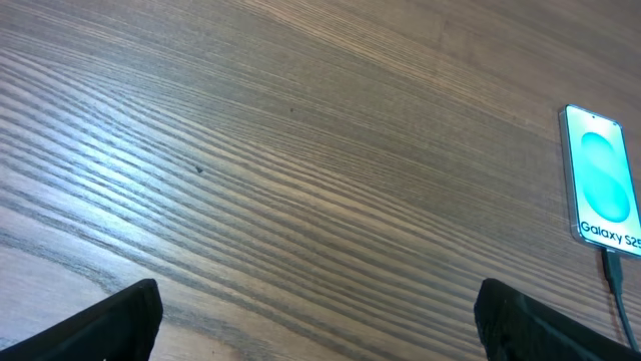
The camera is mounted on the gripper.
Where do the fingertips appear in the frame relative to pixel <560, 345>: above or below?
above
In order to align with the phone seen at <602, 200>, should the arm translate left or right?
right
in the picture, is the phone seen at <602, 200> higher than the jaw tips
yes
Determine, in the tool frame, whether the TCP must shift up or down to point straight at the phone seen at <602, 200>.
down
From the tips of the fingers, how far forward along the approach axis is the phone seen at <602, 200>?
about 18.6cm
